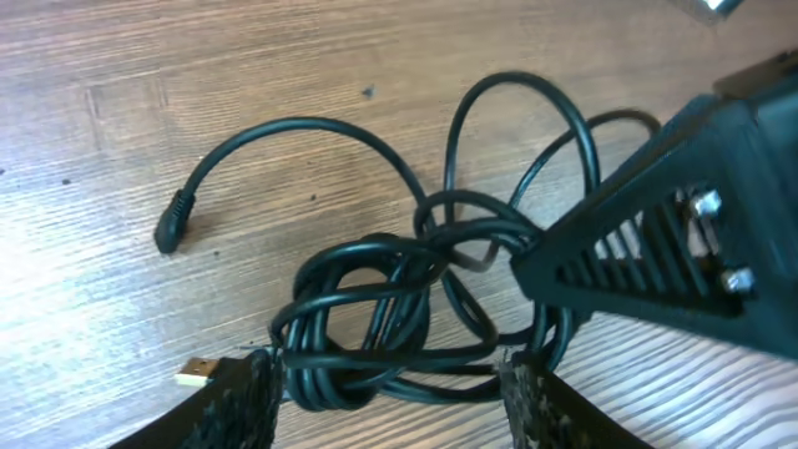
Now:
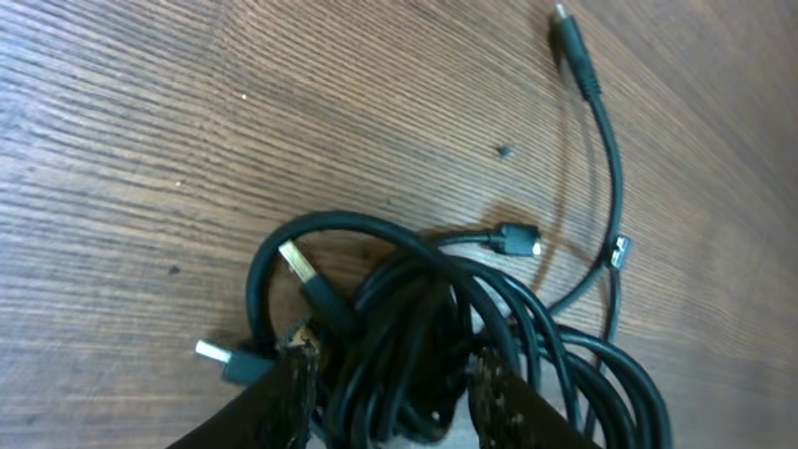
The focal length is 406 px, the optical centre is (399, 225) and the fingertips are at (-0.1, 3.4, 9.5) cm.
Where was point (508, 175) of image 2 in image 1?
[382, 103]
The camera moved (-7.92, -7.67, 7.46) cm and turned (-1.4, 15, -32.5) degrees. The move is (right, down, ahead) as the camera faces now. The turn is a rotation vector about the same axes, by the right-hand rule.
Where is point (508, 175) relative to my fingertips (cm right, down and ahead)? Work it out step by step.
Same point in image 1: (382, 103)
Lens distortion: small
With the camera's turn undone = (382, 103) rotated by (1.4, -15, 32.5) degrees = (352, 70)
Shift in x = 352 - 508 = -156 px
Pixels from centre = 352 - 399 = -47 px
Depth = (focal length * move right - pixels from centre * move ahead) / shift = (406 * (-7.92) - (-47) * 7.46) / (-156) = (-3215.52 - (-350.62)) / (-156) = -2864.9 / (-156) = 18.4 cm
Right of the camera = (x - centre x) * depth / focal length = (508 - 399) * 18.4 / 406 = 4.9 cm
Down from the camera = (y - centre y) * depth / focal length = (175 - 225) * 18.4 / 406 = -2.3 cm
From the fingertips = (right, down, depth) - fingertips = (4.9, -2.3, 18.4) - (-0.1, 3.4, 9.5) = (5.0, -5.7, 8.9) cm
Would the fingertips close on that exact spot? no
